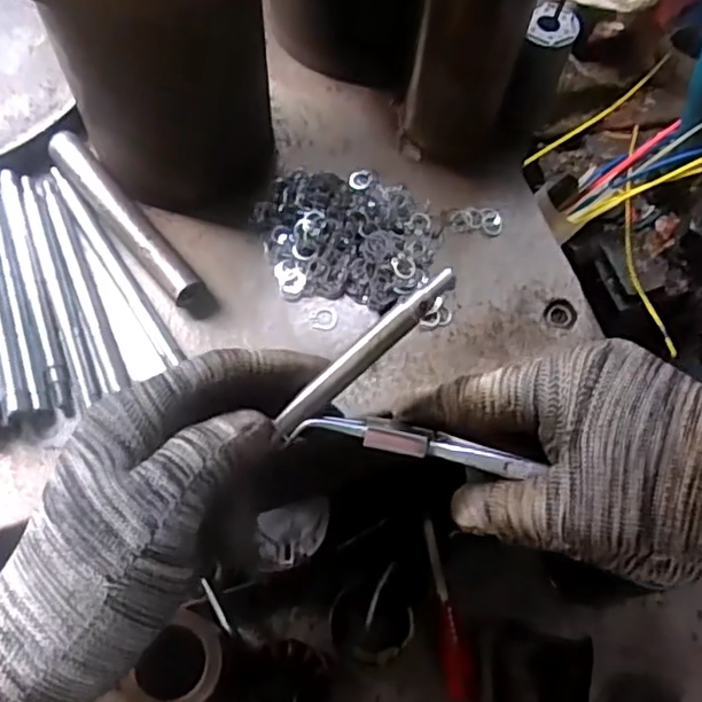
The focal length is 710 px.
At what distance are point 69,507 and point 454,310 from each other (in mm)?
257

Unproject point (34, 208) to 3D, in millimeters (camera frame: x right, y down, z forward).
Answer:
(-192, -87, 438)

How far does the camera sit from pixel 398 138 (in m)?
0.483

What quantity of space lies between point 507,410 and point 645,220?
14.29 inches

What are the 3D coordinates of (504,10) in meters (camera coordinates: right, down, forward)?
(0.083, -0.184, 0.387)

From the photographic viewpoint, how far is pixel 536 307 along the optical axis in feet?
1.417

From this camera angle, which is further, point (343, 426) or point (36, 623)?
point (343, 426)

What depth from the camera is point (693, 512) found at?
234 millimetres

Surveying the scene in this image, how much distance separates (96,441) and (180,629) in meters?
0.429

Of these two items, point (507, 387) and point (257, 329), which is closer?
point (507, 387)

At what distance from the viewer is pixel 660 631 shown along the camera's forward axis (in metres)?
0.777

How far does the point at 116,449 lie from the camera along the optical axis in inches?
10.00

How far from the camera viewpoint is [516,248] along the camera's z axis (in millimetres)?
451

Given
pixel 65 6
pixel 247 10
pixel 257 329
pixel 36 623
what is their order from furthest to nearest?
pixel 257 329 → pixel 247 10 → pixel 65 6 → pixel 36 623

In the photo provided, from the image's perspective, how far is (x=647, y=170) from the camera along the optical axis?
537mm

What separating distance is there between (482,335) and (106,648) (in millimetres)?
266

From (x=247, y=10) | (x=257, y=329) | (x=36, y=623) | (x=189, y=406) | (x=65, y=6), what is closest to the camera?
(x=36, y=623)

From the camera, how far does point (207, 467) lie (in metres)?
0.253

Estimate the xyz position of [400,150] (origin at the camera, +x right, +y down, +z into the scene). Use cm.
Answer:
(3.4, -13.5, 48.3)

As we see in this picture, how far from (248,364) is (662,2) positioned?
51.1cm

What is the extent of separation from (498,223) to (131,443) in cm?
28.6

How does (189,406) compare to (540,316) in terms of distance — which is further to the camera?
(540,316)

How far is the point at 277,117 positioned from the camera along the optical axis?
0.487 m
